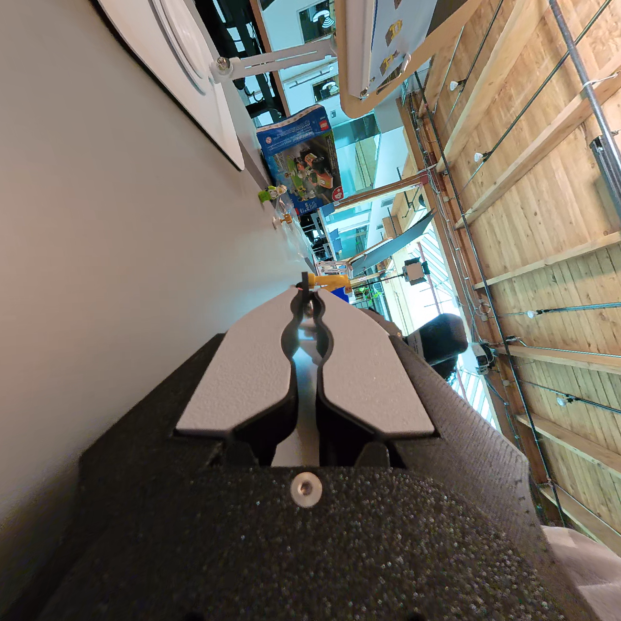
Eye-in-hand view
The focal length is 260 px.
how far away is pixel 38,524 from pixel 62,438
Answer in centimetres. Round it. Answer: about 2 centimetres
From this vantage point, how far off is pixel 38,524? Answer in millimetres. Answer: about 67 millimetres
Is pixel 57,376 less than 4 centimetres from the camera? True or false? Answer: false
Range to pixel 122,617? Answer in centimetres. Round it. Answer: about 4 centimetres
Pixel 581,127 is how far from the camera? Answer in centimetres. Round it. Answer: about 258 centimetres
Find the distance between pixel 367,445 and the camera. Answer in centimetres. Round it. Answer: about 6 centimetres
